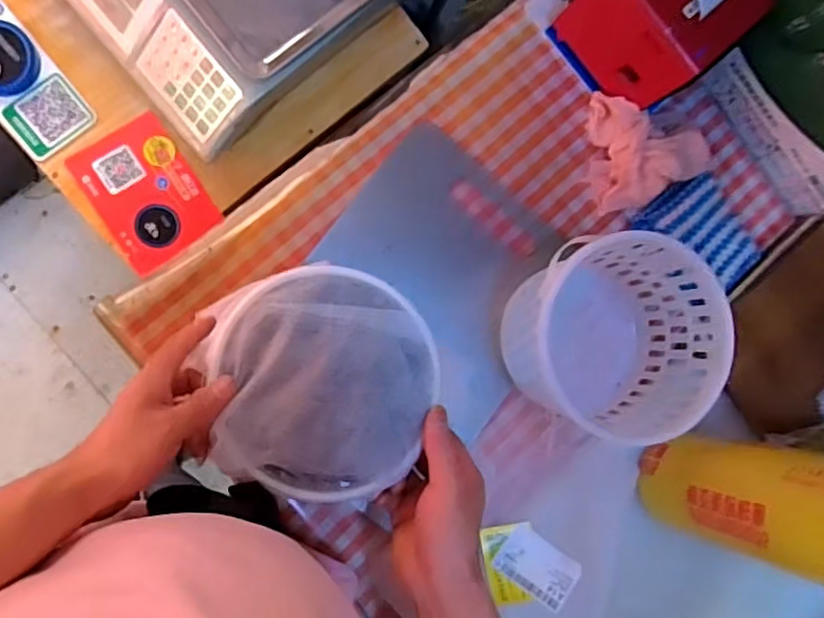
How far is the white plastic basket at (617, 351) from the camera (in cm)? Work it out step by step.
Endpoints: (498, 336), (735, 335)
Actual size ~ 21.7 cm
Size in pixels = sqrt((735 - 498)**2 + (336 - 335)**2) = 237 px
Focal length ~ 640 px
Depth = focal length * actual size / size in pixels = 640 * 21.7 / 237 = 58.6 cm
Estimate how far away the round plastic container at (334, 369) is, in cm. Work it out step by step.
Endpoints: (199, 367), (439, 367)
Actual size ~ 17.9 cm
Size in pixels = 439 - 199 = 240 px
Depth = focal length * actual size / size in pixels = 640 * 17.9 / 240 = 47.7 cm
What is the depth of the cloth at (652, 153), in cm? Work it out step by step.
Endpoints: (590, 158), (711, 158)
Actual size ~ 12.1 cm
Size in pixels = 711 - 590 = 121 px
Depth = focal length * actual size / size in pixels = 640 * 12.1 / 121 = 64.0 cm
